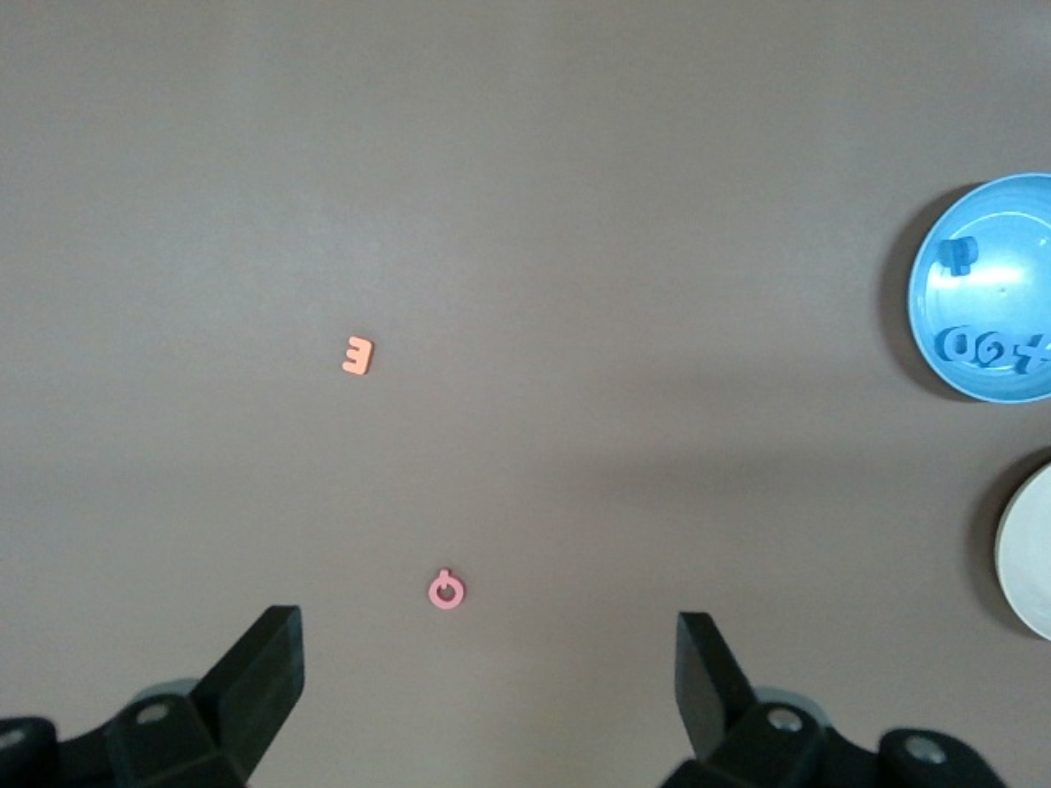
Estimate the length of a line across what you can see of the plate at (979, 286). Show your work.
Real size ~ 18.6 cm
Edge pixels: (979, 187), (979, 399)
Size in pixels = 399 - 187 = 212 px
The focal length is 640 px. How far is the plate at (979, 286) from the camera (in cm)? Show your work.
Depth = focal length * real size / size in pixels = 640 * 18.6 / 212 = 56.2 cm
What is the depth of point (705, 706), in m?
0.124
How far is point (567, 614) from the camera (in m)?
0.616
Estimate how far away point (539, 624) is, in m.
0.617
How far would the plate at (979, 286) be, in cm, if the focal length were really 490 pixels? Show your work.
Depth = focal length * real size / size in pixels = 490 * 18.6 / 212 = 43.0 cm
